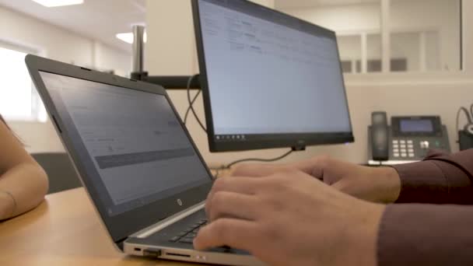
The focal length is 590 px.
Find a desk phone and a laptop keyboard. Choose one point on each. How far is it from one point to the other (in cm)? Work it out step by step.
Desk phone: at (404, 138), depth ≈ 155.3 cm
Laptop keyboard: at (189, 232), depth ≈ 81.8 cm
Offset in the image plane ≈ 52.4 cm
Depth offset = 155.3 − 81.8 = 73.5 cm
Total distance = √(offset in the image plane² + depth offset²) = √(52.4² + 73.5²) = 90.3 cm
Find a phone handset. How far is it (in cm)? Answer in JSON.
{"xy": [380, 136], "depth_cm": 155.2}
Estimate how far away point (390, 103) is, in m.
1.68
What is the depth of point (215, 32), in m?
1.12
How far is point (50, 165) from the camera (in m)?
1.57
